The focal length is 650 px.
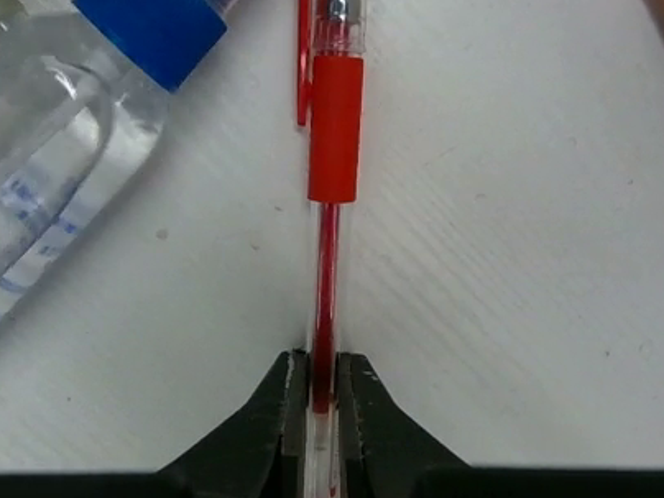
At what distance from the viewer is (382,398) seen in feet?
0.36

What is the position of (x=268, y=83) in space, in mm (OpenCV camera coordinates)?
(-13, -34, 136)

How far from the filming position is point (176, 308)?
5.66 inches

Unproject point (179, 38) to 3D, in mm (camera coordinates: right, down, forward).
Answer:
(-26, -36, 110)

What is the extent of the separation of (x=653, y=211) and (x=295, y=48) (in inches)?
3.59

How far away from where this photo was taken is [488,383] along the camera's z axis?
15.8 centimetres

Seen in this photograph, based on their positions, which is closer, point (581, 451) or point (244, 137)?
point (244, 137)

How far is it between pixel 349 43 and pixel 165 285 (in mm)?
64

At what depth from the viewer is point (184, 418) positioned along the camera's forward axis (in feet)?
0.49

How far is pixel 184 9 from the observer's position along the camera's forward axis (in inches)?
4.31

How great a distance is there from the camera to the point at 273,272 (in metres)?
0.14

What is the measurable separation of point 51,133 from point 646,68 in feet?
0.41

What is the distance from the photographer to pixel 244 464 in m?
0.08

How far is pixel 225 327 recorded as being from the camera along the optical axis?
146 mm

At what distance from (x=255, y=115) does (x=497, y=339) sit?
0.252 ft

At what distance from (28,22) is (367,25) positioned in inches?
2.54

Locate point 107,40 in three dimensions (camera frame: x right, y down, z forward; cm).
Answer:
(-3.8, -3.5, 10.9)

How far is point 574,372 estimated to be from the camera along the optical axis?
160 mm

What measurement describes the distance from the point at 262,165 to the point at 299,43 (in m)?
0.03

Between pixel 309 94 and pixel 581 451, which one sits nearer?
pixel 309 94
